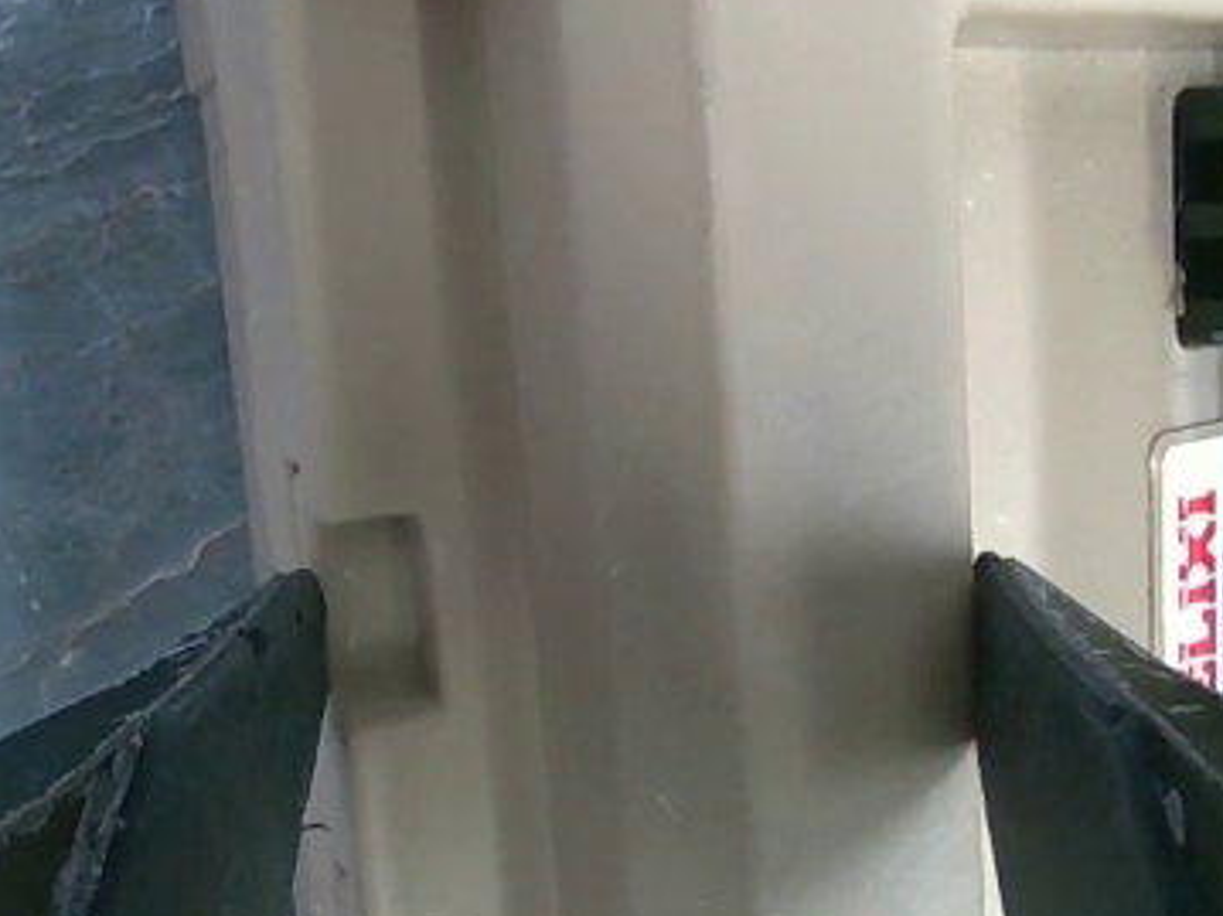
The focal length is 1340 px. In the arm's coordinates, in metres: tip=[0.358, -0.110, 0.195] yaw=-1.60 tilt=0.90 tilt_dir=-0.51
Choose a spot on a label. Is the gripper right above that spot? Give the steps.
Label: at (1200, 468)
Where the gripper would land: (646, 599)
Offset right in the image ~ 0.088 m
Offset up in the image ~ 0.009 m
Image right, in the arm's axes = (cos(yaw), sin(yaw)) = (cos(-1.60), sin(-1.60)) = (-0.029, -1.000)
Image up, in the arm's axes = (-sin(yaw), cos(yaw)) = (1.000, -0.029)
Move = offset right * image right + offset up * image up = 0.088 * (-0.029, -1.000) + 0.009 * (1.000, -0.029) = (0.006, -0.088) m
Target = tip + move = (0.358, -0.110) + (0.006, -0.088) = (0.364, -0.198) m
Length of the move = sqrt(0.006**2 + (-0.088)**2) = 0.088 m
Lined up (within 0.02 m)? 0.088 >= 0.02, so no
